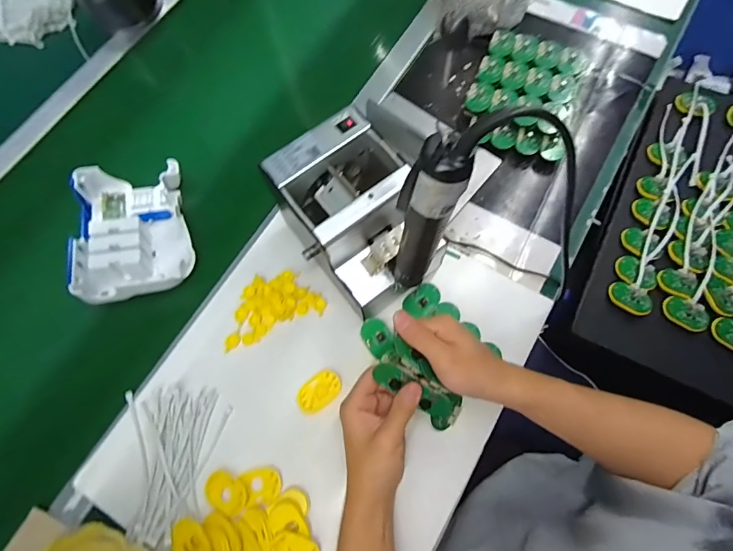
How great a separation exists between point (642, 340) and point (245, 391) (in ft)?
1.702

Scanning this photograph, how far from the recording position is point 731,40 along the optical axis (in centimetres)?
95.4

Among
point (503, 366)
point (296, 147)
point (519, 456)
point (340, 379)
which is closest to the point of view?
point (503, 366)

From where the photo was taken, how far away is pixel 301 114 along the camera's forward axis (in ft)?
3.811

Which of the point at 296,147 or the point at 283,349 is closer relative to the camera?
the point at 296,147

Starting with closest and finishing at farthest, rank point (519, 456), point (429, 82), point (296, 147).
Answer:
point (296, 147), point (519, 456), point (429, 82)

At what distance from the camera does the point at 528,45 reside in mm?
613

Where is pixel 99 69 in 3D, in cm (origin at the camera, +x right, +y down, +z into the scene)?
(-48.5, -37.4, 76.2)

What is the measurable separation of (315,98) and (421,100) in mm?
639

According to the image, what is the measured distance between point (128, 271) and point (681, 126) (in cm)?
82.1

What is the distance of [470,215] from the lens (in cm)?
57.4

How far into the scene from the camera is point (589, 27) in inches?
26.81

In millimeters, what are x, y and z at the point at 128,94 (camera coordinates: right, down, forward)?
(-465, -353, 819)

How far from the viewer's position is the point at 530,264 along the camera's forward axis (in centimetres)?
54.5

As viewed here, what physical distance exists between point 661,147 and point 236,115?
0.869 meters

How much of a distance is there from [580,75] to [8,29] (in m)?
0.968

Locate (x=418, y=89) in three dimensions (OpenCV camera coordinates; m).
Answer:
(0.079, -0.284, 0.644)

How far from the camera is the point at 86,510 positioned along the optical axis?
1.525 ft

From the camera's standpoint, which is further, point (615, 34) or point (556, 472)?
point (615, 34)

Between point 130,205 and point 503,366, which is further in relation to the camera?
point 130,205

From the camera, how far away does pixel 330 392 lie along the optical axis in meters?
0.501

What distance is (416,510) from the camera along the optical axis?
0.451 meters

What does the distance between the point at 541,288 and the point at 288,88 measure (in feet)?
2.918
